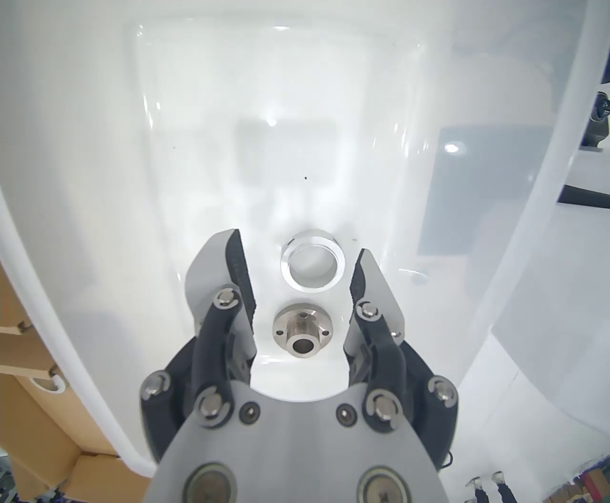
The flanged steel hub seen at 302,328 is approximately 2 inches in width.
